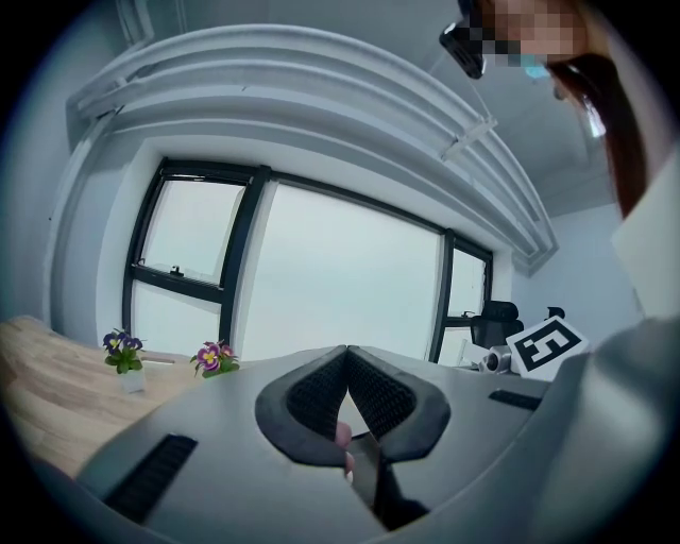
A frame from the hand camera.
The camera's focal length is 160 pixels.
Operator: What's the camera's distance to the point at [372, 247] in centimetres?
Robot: Roughly 118.6 cm
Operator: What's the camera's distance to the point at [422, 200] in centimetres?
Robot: Roughly 102.4 cm
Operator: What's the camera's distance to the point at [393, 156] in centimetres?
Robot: Roughly 91.1 cm
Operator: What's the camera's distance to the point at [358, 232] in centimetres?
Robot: Roughly 116.3 cm
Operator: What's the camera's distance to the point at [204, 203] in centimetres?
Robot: Roughly 85.4 cm
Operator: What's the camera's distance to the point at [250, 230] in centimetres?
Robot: Roughly 89.6 cm
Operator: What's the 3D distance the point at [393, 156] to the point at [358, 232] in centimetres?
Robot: Roughly 58.4 cm
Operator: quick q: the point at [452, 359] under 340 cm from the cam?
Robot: Yes
